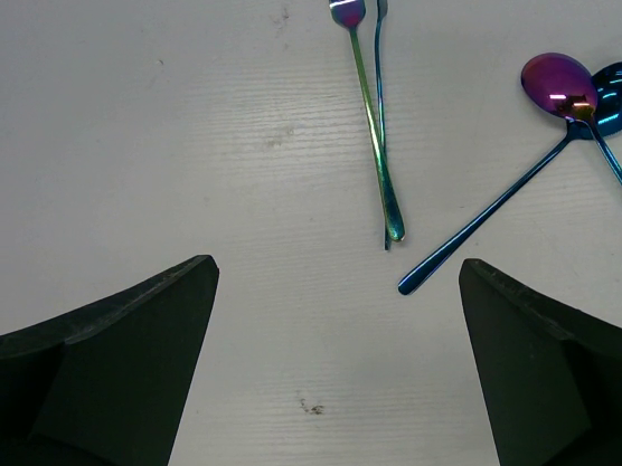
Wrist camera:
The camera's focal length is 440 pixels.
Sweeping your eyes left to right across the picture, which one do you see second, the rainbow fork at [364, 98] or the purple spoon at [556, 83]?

The purple spoon

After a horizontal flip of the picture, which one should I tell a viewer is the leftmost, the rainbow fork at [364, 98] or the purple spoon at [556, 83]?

The purple spoon

